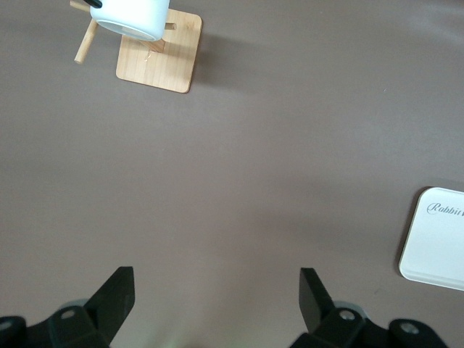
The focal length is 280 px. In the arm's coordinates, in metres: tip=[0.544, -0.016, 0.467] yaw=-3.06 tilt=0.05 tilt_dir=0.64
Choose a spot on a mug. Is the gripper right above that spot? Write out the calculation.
Mug: pixel (139, 19)
Going straight down, the gripper lands at: (238, 180)
Offset right in the picture ≈ -0.104 m
Offset up in the picture ≈ 0.227 m
Picture right, in the arm's axes = (cos(yaw), sin(yaw)) = (cos(-3.06), sin(-3.06)) = (-0.997, -0.082)
Picture up, in the arm's axes = (-sin(yaw), cos(yaw)) = (0.082, -0.997)
Move = offset right × picture right + offset up × picture up = -0.104 × (-0.997, -0.082) + 0.227 × (0.082, -0.997) = (0.122, -0.218) m
Goal = tip + move = (0.544, -0.016) + (0.122, -0.218) = (0.666, -0.234) m
Length of the move = √(0.122² + (-0.218)²) = 0.250 m
Lined up (within 0.02 m)? 0.250 ≥ 0.02, so no
